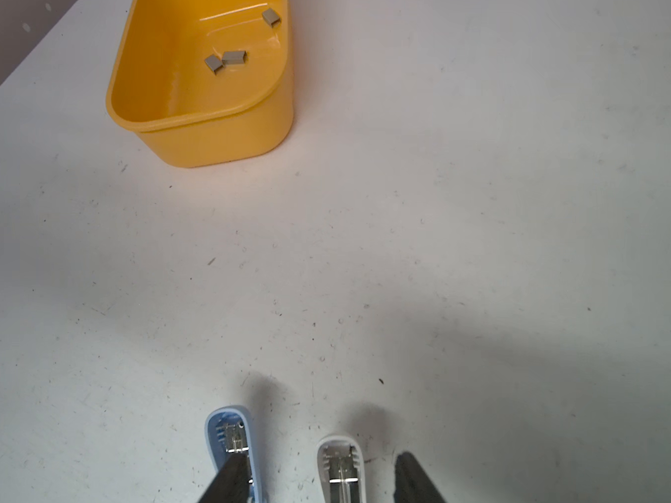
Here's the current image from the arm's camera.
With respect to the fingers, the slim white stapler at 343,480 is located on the right.
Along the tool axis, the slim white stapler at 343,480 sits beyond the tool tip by 7cm.
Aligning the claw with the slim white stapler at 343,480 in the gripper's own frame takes 2cm to the right and 10cm down.
